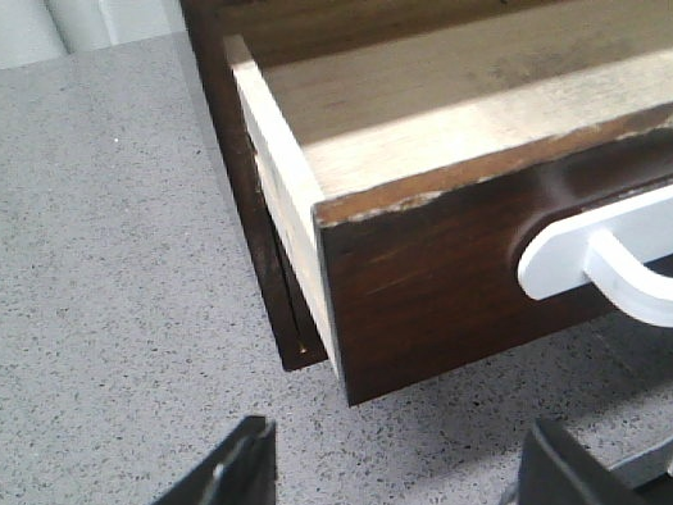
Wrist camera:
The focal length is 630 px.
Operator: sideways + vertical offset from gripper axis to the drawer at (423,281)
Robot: Relative to where the gripper currently aims, the drawer at (423,281) lies 0.009 metres right and 0.009 metres up.
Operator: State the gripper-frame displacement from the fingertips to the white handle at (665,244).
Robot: In gripper coordinates, the offset from the fingertips to the white handle at (665,244) is 0.086 metres right, 0.013 metres up and 0.094 metres forward.
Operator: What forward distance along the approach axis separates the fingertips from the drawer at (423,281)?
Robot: Looking down the gripper's axis, the fingertips are behind the drawer at (423,281) by 0.070 metres.
